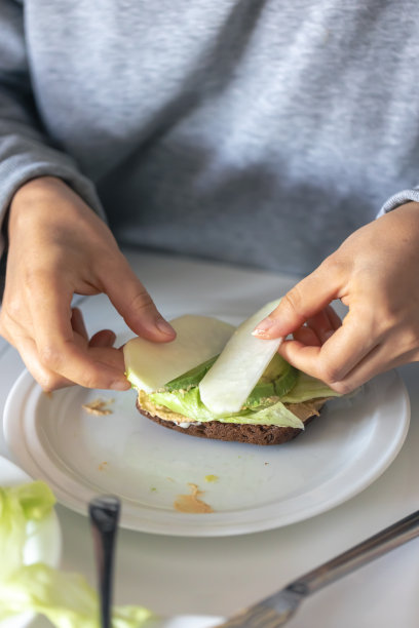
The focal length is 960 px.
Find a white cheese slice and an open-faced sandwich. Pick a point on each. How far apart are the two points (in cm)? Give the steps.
White cheese slice: pixel (238, 366), depth ≈ 56.7 cm
Open-faced sandwich: pixel (223, 382), depth ≈ 56.3 cm
Difference across the image ≈ 1.3 cm
Depth difference = 56.7 − 56.3 = 0.4 cm
Straight-line distance = √(difference across the image² + depth difference²) = √(1.3² + 0.4²) = 1.4 cm
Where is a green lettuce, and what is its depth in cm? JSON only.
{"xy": [203, 414], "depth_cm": 57.1}
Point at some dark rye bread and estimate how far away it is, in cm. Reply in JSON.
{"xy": [237, 429], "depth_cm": 57.9}
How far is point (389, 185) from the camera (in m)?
0.738
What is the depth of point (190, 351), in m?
0.592
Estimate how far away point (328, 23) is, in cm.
65.8
